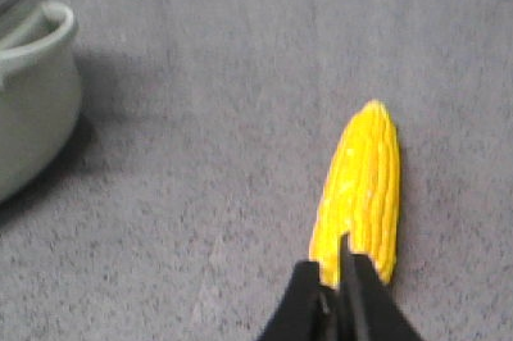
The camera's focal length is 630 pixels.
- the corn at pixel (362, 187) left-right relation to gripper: right
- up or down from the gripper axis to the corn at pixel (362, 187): down
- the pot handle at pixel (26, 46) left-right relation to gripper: left
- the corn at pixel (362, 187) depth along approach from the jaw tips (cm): 25
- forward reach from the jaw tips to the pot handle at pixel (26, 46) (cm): 28
